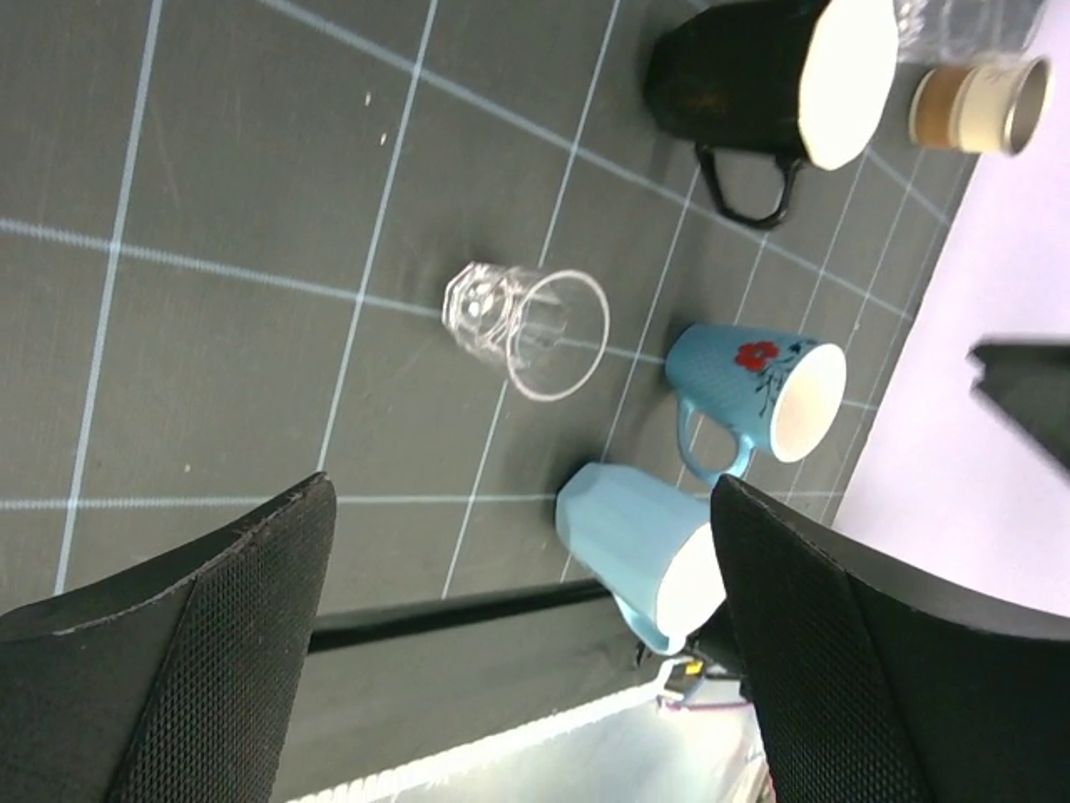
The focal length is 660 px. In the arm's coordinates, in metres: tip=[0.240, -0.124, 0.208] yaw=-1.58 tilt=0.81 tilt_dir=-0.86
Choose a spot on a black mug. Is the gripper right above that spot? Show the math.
Black mug: at (786, 79)
Spot straight below the gripper: (250, 316)
Offset right in the image ≈ 0.224 m
Offset up in the image ≈ 0.102 m
Image right, in the arm's axes = (cos(yaw), sin(yaw)) = (cos(-1.58), sin(-1.58)) = (-0.009, -1.000)
Image up, in the arm's axes = (-sin(yaw), cos(yaw)) = (1.000, -0.009)
Move = offset right · image right + offset up · image up = 0.224 · (-0.009, -1.000) + 0.102 · (1.000, -0.009) = (0.100, -0.225) m
New position = tip + move = (0.240, -0.124) + (0.100, -0.225) = (0.340, -0.349) m
Distance to move = √(0.100² + (-0.225)²) = 0.246 m
Lined up (within 0.02 m)? 0.246 ≥ 0.02, so no
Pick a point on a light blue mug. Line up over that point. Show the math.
Light blue mug: at (771, 385)
Spot straight below the gripper: (250, 316)
Offset right in the image ≈ 0.274 m
Offset up in the image ≈ -0.065 m
Image right, in the arm's axes = (cos(yaw), sin(yaw)) = (cos(-1.58), sin(-1.58)) = (-0.009, -1.000)
Image up, in the arm's axes = (-sin(yaw), cos(yaw)) = (1.000, -0.009)
Move = offset right · image right + offset up · image up = 0.274 · (-0.009, -1.000) + (-0.065) · (1.000, -0.009) = (-0.067, -0.273) m
New position = tip + move = (0.240, -0.124) + (-0.067, -0.273) = (0.173, -0.397) m
Distance to move = √((-0.067)² + (-0.273)²) = 0.281 m
Lined up already (within 0.02 m)? 0.281 ≥ 0.02, so no
